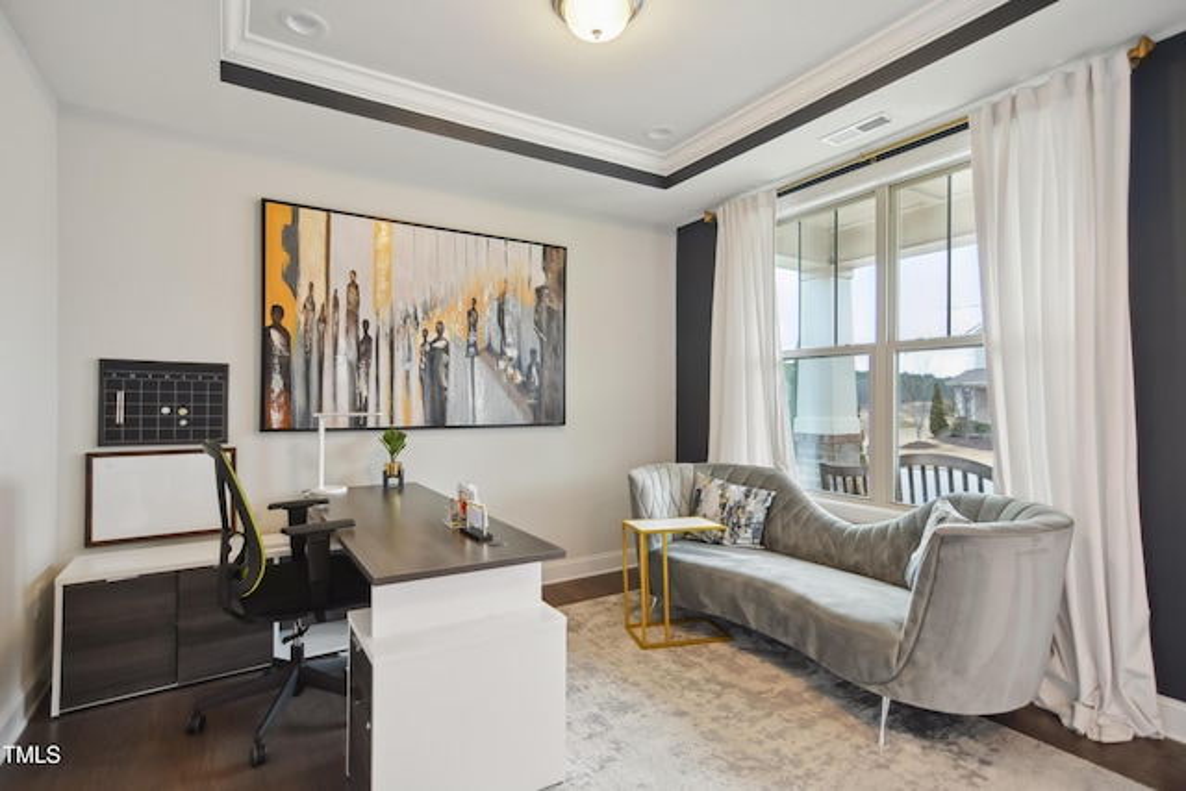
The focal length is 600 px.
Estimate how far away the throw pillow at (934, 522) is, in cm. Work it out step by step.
Edges: (965, 516), (906, 585)
Actual size ≈ 39.4 cm
Size in pixels = √((965 − 906)² + (585 − 516)²) = 91 px
Depth = focal length × actual size / size in pixels = 600 × 39.4 / 91 = 259.8 cm
